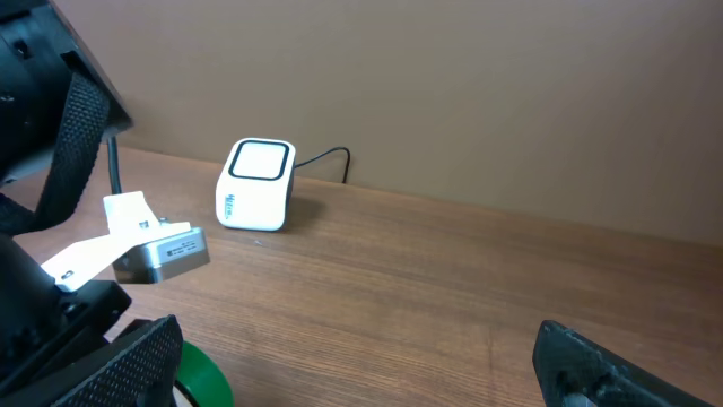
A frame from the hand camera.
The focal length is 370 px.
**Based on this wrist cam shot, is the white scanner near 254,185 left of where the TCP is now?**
yes

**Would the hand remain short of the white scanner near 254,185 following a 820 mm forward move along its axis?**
no

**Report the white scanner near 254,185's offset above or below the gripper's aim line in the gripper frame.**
down 103 mm

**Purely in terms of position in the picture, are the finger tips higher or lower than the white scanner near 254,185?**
lower

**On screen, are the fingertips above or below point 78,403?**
above

